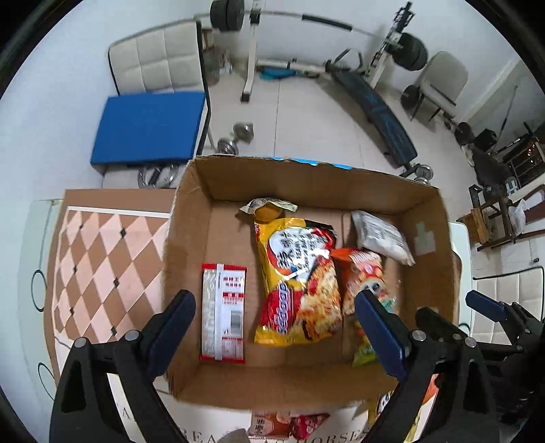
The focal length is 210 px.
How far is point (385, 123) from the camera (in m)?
1.26
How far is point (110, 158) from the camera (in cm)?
51.8
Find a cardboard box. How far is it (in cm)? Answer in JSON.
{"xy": [191, 218], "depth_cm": 21.5}
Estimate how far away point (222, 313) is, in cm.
24.0
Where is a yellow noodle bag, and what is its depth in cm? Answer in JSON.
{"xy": [298, 283], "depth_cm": 23.5}
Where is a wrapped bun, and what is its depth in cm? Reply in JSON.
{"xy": [267, 209], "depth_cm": 25.3}
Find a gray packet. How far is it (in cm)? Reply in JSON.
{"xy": [382, 237], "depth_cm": 24.6}
